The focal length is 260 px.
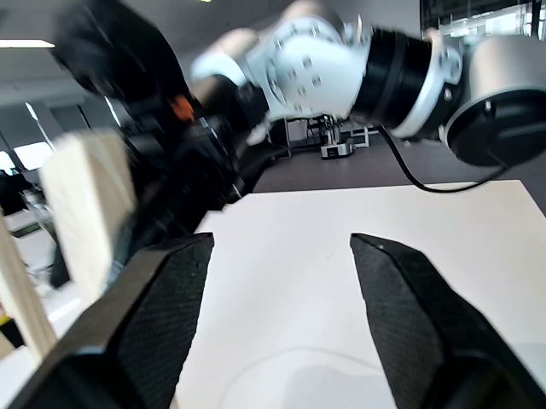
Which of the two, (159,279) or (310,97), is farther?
(310,97)

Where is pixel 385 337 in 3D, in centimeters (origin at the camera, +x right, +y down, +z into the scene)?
(3.0, 3.2, 7.3)

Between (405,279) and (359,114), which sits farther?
(359,114)

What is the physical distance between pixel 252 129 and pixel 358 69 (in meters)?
0.090

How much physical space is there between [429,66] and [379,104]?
39 millimetres

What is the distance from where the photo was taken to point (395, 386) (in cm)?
6.8

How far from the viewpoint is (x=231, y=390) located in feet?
0.853

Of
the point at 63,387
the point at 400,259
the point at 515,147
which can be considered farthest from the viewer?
the point at 515,147

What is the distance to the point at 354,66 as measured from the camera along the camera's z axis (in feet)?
0.628

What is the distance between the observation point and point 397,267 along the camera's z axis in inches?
2.58

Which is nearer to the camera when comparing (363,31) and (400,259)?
(400,259)

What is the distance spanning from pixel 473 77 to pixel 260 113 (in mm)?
154

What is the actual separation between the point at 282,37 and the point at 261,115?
0.057m

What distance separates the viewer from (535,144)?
0.184m

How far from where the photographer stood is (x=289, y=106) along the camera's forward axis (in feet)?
0.737

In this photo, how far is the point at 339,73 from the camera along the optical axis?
7.68 inches

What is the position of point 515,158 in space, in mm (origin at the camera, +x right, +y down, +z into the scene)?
(180, -50, 196)

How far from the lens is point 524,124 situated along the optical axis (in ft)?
0.578

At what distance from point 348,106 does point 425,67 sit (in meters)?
0.057

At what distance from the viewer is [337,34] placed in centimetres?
19.2

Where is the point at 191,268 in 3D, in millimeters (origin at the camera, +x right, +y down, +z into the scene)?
(-28, 15, 82)

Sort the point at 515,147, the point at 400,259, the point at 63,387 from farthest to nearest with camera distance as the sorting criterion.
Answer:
the point at 515,147
the point at 400,259
the point at 63,387

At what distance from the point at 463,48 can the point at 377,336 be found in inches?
8.92
